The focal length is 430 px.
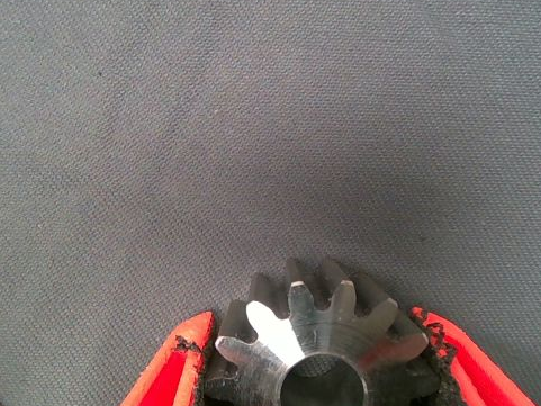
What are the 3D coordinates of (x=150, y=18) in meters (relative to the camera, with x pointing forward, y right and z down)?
(0.092, -0.026, -0.039)

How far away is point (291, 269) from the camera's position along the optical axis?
0.09 meters

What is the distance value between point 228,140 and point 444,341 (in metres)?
0.06

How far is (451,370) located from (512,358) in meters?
0.04

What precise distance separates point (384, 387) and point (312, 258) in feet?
0.10

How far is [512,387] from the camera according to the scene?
6.7 centimetres

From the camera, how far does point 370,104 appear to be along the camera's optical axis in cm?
9.4

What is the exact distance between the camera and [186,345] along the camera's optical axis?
0.269 ft

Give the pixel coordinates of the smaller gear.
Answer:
(314,380)

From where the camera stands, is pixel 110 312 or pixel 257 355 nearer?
pixel 257 355

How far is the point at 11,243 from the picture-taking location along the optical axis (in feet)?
0.32

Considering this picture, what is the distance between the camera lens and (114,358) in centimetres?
9.8

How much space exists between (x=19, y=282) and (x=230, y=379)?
0.06 metres

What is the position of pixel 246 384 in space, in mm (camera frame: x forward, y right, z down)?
(77, -4, 32)

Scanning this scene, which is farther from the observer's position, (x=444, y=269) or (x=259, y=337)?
(x=444, y=269)

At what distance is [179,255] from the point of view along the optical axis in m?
0.10

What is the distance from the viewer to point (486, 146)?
0.10m
